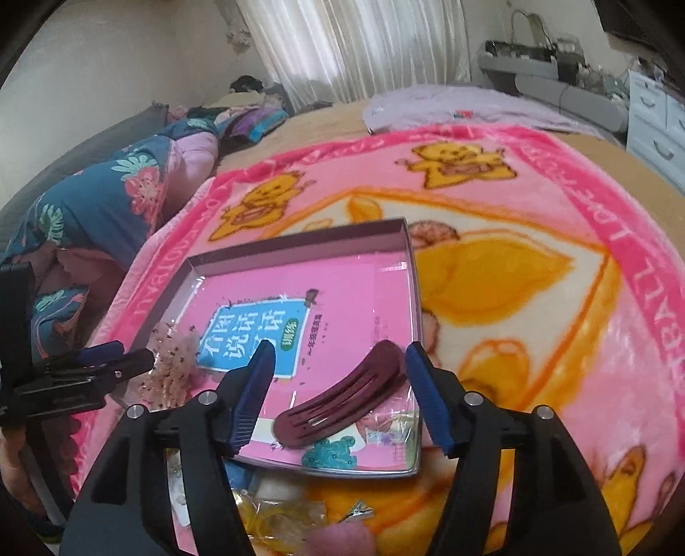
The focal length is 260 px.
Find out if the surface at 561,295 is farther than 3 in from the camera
yes

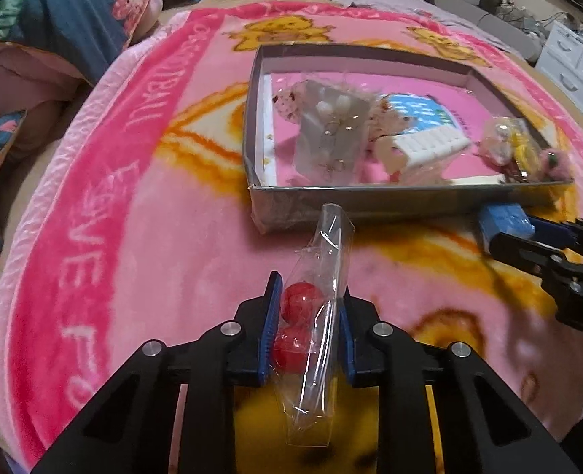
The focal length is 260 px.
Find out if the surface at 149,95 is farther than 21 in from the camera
no

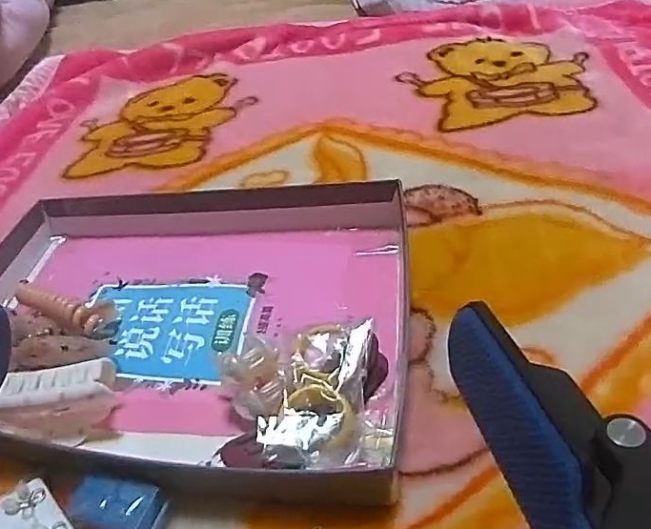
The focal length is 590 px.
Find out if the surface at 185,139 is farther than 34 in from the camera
no

